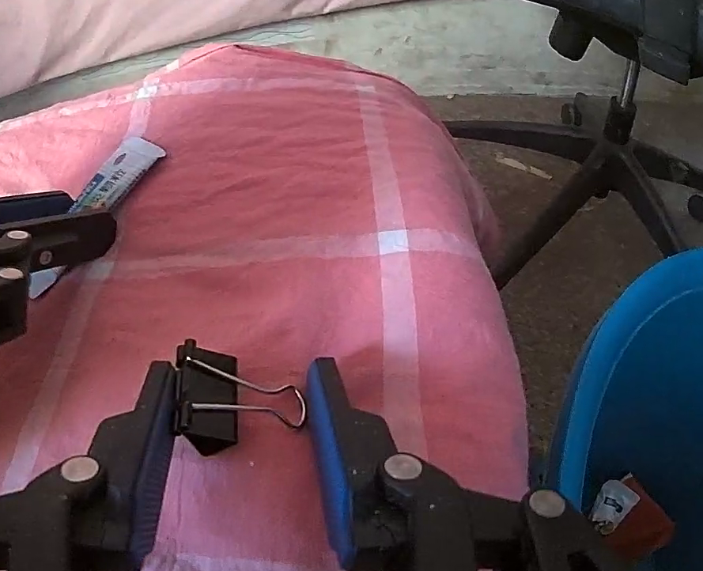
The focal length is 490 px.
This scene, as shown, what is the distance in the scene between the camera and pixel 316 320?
13.3 centimetres

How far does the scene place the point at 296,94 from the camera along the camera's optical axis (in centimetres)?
20.3

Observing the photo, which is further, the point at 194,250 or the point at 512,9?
the point at 512,9

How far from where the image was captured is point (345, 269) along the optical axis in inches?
5.62

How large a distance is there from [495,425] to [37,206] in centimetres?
17.7

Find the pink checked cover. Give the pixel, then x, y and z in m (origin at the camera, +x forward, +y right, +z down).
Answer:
[286,226], at (0.157, -0.021, -0.019)

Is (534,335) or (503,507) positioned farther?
(534,335)

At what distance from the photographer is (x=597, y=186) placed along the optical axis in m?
0.68

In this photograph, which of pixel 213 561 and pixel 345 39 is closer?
pixel 213 561

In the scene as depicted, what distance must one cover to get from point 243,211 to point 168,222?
29mm

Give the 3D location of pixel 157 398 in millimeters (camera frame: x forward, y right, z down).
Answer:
(94, -40, 24)

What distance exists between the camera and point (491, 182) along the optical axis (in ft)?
2.99

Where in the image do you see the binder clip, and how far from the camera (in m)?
(213, 404), 0.111 m

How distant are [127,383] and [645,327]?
0.692 feet

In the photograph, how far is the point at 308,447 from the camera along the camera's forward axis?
11.0 cm

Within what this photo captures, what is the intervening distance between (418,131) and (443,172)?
25mm

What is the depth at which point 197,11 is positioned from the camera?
2.869 ft

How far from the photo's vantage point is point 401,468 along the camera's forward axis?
0.266 feet

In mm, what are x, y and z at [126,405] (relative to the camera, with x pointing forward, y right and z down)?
(122, -61, 34)
